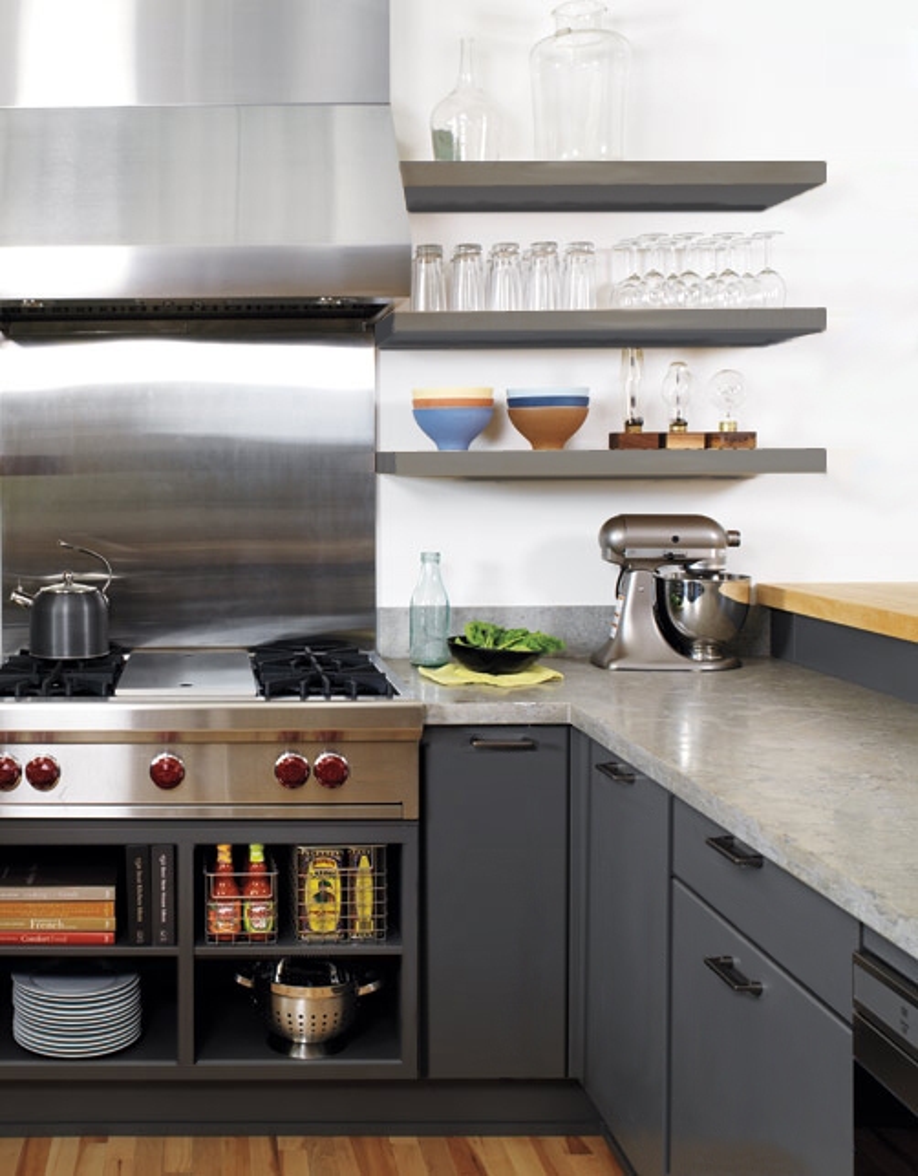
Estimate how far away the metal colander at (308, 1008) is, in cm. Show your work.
Opposite edges: (234, 982), (382, 982)
Real size ≈ 29.6 cm
Size in pixels = 382 − 234 = 148 px
Focal length ≈ 1440 px
Depth = focal length × real size / size in pixels = 1440 × 29.6 / 148 = 288.0 cm
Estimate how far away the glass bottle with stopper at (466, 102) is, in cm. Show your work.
Opposite edges: (463, 38), (462, 162)
Real size ≈ 28.2 cm
Size in pixels = √((463 − 462)² + (162 − 38)²) = 124 px
Depth = focal length × real size / size in pixels = 1440 × 28.2 / 124 = 327.5 cm
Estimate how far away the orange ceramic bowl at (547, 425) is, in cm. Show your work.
Opposite edges: (508, 415), (588, 414)
Real size ≈ 18.4 cm
Size in pixels = √((588 − 508)² + (415 − 414)²) = 80 px
Depth = focal length × real size / size in pixels = 1440 × 18.4 / 80 = 331.2 cm
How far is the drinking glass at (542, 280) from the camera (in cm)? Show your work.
Opposite edges: (543, 241), (542, 310)
Real size ≈ 15.5 cm
Size in pixels = √((543 − 542)² + (310 − 241)²) = 69 px
Depth = focal length × real size / size in pixels = 1440 × 15.5 / 69 = 323.5 cm
